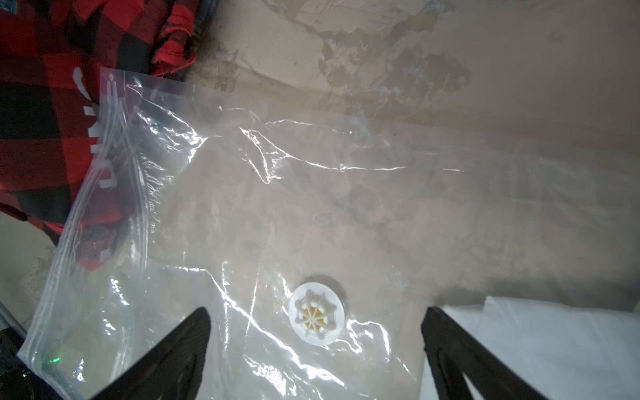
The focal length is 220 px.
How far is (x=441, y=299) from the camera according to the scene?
18.5 cm

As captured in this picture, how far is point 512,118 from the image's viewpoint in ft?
0.56

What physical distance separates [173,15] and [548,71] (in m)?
0.30

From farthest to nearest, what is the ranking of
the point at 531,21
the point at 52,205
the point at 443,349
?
the point at 52,205 → the point at 531,21 → the point at 443,349

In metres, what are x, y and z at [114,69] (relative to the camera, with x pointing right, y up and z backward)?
(-0.191, 0.113, -0.212)

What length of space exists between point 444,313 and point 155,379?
0.10 m

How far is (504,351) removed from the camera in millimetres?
158

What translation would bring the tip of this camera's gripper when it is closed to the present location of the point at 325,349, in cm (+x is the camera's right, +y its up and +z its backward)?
(0.8, -8.3, -11.9)

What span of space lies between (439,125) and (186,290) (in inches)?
12.07

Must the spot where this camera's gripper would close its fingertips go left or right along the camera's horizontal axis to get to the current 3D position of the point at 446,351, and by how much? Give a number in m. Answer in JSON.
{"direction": "right", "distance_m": 0.047}

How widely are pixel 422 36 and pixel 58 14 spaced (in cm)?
35.1

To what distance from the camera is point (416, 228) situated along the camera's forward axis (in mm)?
190

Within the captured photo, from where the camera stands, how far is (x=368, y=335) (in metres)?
0.20

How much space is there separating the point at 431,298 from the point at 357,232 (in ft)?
0.26

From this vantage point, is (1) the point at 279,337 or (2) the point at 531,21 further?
(1) the point at 279,337

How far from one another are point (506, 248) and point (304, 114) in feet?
0.65

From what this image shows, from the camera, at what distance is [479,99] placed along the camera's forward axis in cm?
17.6

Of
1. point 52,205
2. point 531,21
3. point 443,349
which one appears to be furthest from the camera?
point 52,205

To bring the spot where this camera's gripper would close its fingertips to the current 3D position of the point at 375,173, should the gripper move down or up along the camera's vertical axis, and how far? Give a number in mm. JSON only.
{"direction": "up", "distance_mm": 71}

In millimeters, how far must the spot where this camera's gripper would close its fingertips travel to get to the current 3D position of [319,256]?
120

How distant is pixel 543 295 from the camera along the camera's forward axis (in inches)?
6.53

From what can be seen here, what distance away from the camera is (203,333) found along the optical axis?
9.3cm

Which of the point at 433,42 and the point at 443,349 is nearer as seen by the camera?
the point at 443,349

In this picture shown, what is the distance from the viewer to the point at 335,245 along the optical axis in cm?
21.0

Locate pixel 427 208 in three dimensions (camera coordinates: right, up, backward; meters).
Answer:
(0.093, -0.008, -0.187)

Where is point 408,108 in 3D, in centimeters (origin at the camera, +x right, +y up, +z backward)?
(7.9, 7.1, -19.1)
